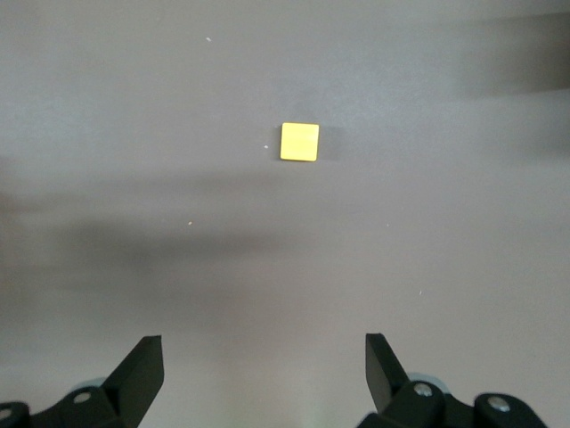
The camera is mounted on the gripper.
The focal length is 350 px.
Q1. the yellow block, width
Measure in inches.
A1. About 1.9 inches

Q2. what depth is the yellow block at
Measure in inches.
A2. About 18.6 inches

